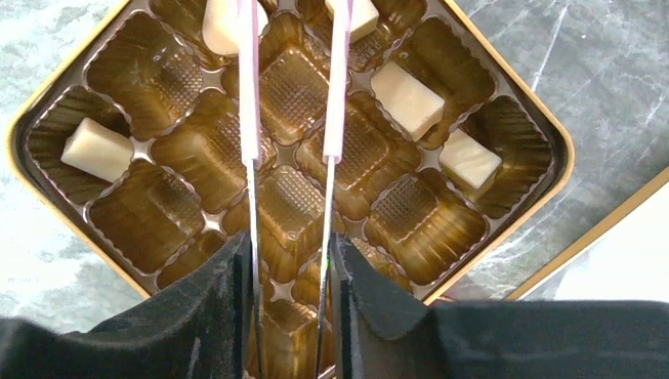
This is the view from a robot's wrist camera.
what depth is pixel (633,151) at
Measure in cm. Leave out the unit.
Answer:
24.6
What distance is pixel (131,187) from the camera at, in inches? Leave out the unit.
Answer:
8.4
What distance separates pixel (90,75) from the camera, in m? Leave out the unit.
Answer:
0.184
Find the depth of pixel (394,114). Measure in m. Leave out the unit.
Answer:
0.194
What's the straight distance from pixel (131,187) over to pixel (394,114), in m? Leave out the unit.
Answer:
0.131
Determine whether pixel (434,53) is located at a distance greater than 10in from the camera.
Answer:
no
